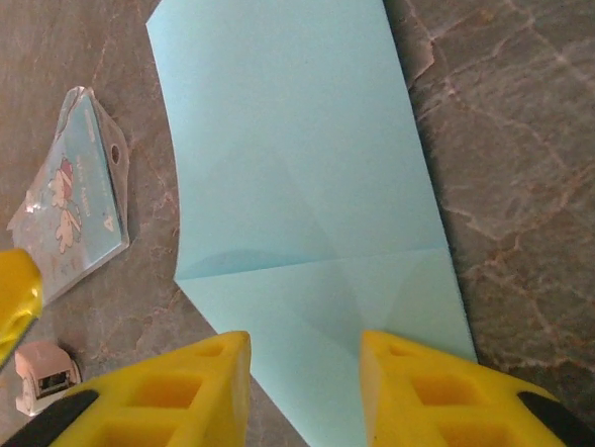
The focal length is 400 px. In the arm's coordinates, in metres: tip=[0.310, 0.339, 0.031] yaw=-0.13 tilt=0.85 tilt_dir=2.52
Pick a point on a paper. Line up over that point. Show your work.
Paper: pixel (313, 244)
Where the gripper would land: (336, 336)
Offset right in the image ≈ -0.007 m
Offset up in the image ≈ 0.023 m
Image right, in the arm's axes = (cos(yaw), sin(yaw)) = (cos(-0.13), sin(-0.13)) = (0.992, -0.130)
Image up, in the arm's axes = (-sin(yaw), cos(yaw)) = (0.130, 0.992)
Move = offset right × image right + offset up × image up = -0.007 × (0.992, -0.130) + 0.023 × (0.130, 0.992) = (-0.004, 0.024) m
Target = tip + move = (0.310, 0.339) + (-0.004, 0.024) = (0.306, 0.363) m
Distance to move = √((-0.004)² + 0.024²) = 0.024 m
Lined up already (within 0.02 m)? 0.024 ≥ 0.02, so no
